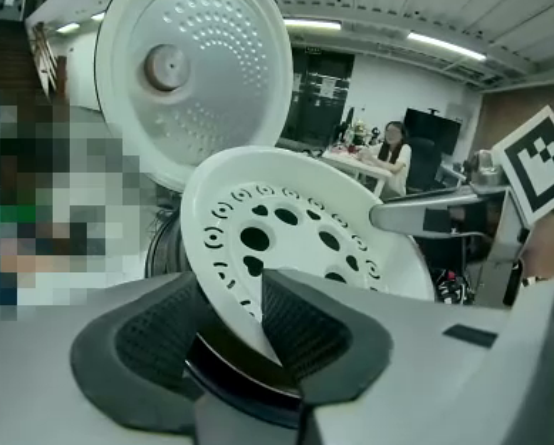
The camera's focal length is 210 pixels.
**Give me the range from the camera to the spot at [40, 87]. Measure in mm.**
2161

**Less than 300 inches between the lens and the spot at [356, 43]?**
yes

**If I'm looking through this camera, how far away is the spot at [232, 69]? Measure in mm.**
202

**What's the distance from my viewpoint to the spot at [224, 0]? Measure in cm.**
14.5

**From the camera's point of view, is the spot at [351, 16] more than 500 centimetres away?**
no

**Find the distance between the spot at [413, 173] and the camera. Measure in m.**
2.272

